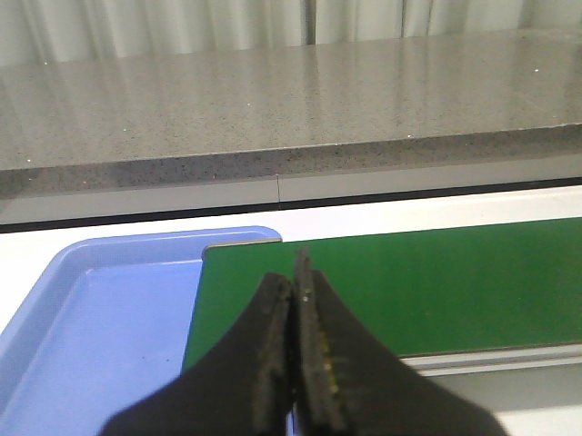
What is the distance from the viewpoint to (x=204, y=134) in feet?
2.092

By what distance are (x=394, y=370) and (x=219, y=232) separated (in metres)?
0.472

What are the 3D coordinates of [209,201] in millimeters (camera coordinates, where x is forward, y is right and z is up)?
(618, -114, -5)

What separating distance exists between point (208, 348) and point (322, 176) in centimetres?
32.1

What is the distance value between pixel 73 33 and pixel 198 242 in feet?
2.741

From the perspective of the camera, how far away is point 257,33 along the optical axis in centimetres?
113.3

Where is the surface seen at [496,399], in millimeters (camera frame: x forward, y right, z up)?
(348, 159, -156)

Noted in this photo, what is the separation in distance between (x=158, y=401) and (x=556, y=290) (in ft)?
1.238

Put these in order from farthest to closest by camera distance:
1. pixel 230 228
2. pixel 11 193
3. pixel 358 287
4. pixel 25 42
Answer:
1. pixel 25 42
2. pixel 11 193
3. pixel 230 228
4. pixel 358 287

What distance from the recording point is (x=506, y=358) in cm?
32.2

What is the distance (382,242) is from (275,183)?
215 mm

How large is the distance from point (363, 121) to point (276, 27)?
0.602 m

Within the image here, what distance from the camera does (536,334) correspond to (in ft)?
1.066

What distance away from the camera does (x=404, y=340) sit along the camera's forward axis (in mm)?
329

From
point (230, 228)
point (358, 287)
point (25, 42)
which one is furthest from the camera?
point (25, 42)

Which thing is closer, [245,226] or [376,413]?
[376,413]

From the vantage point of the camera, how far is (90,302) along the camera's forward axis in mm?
482

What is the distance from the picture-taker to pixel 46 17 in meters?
1.070

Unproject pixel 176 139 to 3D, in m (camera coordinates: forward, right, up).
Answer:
(0.628, -0.161, 0.082)

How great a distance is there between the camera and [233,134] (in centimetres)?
63.0

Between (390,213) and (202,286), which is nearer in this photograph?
(202,286)

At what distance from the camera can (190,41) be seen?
1131 mm

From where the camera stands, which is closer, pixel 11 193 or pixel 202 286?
pixel 202 286
